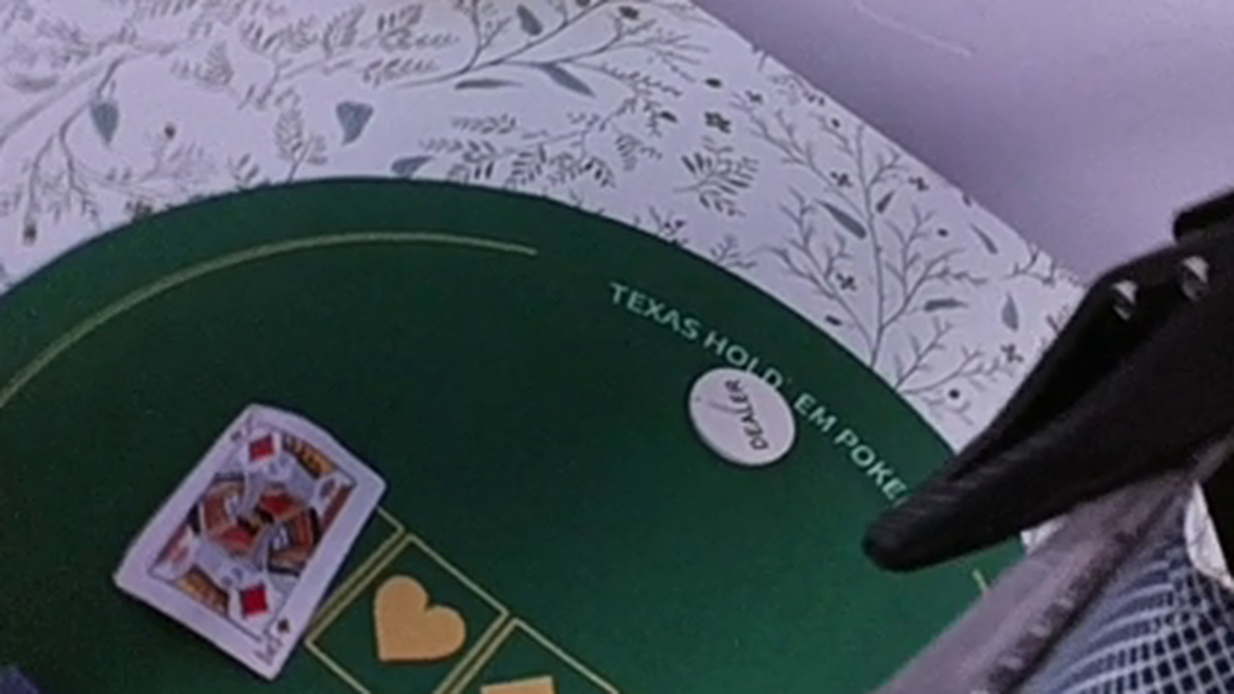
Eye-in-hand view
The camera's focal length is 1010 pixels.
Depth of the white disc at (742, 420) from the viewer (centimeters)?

41.5

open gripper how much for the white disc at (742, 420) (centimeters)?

4.7

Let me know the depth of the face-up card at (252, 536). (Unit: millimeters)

293

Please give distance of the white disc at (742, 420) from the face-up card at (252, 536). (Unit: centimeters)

20.2

